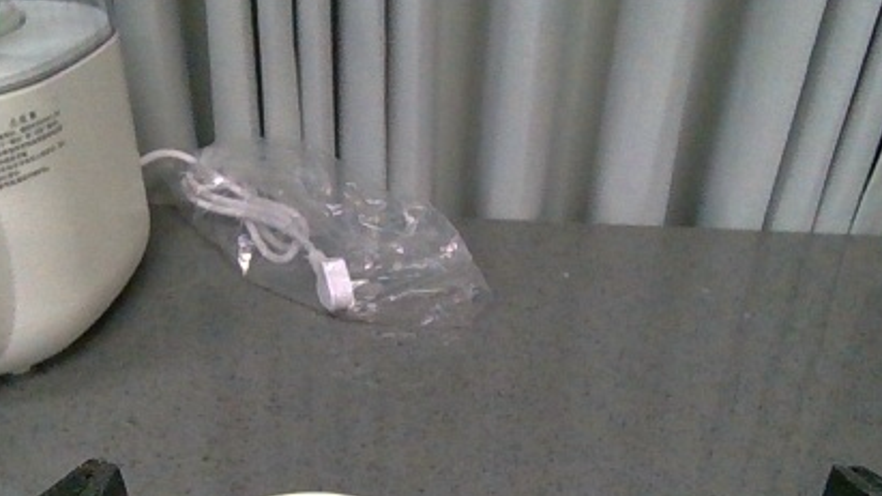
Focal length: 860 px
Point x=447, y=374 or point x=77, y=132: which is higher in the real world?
Point x=77, y=132 is higher.
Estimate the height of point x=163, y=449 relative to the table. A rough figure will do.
Its height is 0 centimeters.
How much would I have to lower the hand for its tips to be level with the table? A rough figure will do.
I'd estimate 22 centimeters.
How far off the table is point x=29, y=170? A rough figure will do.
Its height is 13 centimeters.
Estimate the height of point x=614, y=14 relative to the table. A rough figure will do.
Its height is 15 centimeters.
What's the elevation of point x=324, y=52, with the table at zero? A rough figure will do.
It's 13 centimeters up.
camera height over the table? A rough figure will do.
The camera is at 29 centimeters.
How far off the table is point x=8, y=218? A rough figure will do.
It's 11 centimeters up.
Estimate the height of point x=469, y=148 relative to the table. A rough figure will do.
Its height is 5 centimeters.
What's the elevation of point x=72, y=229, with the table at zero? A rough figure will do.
Its height is 9 centimeters.
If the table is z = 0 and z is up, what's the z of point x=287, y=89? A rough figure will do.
It's 10 centimeters up.
